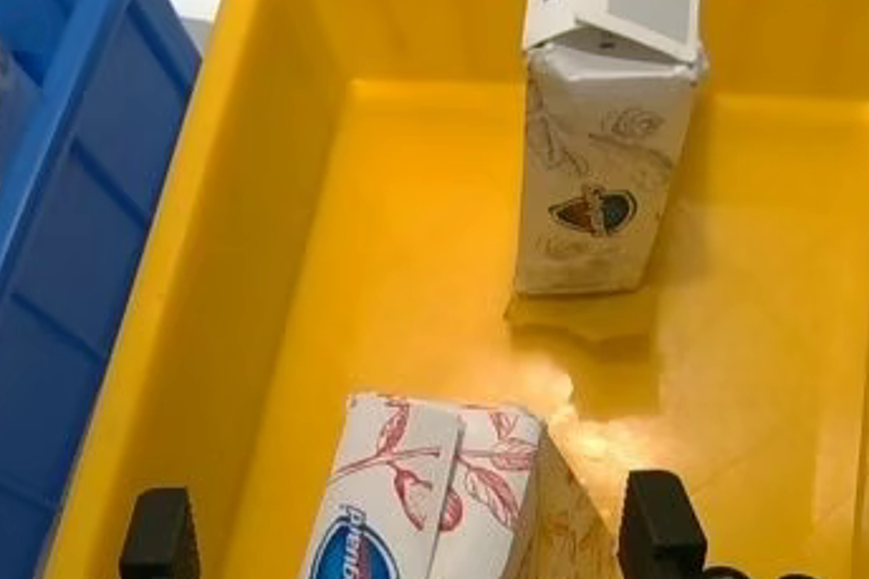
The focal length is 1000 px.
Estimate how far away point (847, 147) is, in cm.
27.5
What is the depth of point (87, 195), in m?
0.28
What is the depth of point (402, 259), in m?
0.30
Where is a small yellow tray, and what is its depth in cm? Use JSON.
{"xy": [802, 362], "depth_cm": 26.2}
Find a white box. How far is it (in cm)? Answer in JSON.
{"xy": [610, 21], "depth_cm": 17.5}
